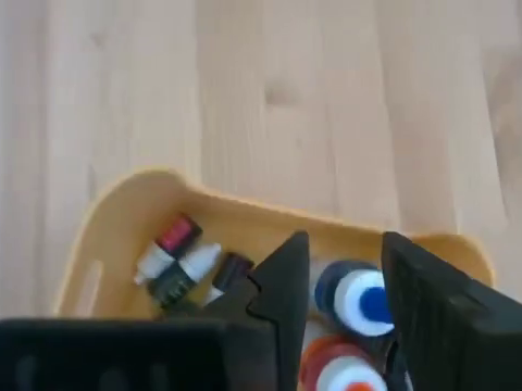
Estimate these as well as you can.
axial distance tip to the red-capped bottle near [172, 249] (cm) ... 8.9
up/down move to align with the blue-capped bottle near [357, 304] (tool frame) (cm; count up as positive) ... -4.8
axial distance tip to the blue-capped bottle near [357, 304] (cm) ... 3.9
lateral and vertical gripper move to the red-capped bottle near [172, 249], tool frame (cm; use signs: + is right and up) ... -9.0, -4.7
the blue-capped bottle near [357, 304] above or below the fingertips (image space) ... below
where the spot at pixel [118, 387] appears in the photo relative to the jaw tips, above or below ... below
